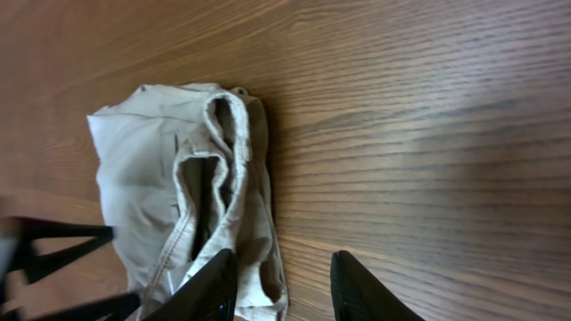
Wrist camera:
Q: Which lies at a shorter distance from the camera: the spot at (28, 128) or the spot at (219, 111)?
A: The spot at (219, 111) is nearer.
Q: Depth check: which is nearer the camera, the spot at (220, 14) or the spot at (244, 198)?
A: The spot at (244, 198) is closest.
Q: At what distance from the camera does the spot at (344, 135) appear?
A: It's roughly 246mm from the lens.
Q: What is the distance between the spot at (256, 234) and the spot at (219, 111), measured point to point?
A: Around 124mm.
Q: So how far away from us is the spot at (322, 87) in this picture?
A: Maybe 250mm.
Q: Give me the depth of the spot at (256, 234).
A: Maybe 287mm.
Q: how far apart the spot at (220, 14) and the spot at (244, 198)
A: roughly 193mm
